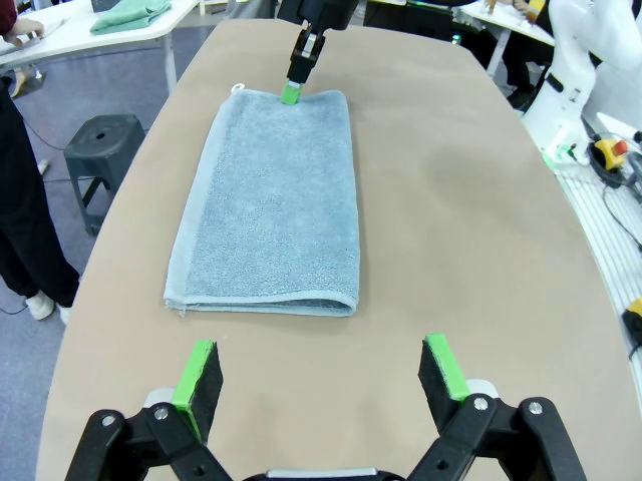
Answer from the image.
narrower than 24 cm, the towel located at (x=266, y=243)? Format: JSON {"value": true}
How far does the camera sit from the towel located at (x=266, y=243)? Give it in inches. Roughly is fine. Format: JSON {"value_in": 14}
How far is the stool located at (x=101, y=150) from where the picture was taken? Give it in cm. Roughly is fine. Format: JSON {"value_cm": 108}
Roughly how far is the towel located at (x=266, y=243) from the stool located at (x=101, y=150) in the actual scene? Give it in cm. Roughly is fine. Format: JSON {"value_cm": 107}
